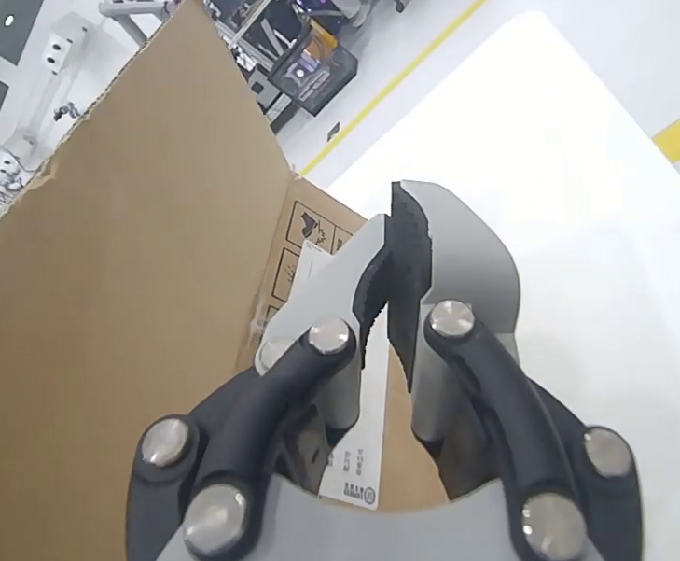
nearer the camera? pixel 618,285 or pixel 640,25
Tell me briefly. That's pixel 618,285.
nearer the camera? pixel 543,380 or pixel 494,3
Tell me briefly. That's pixel 543,380.
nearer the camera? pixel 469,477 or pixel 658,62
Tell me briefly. That's pixel 469,477.
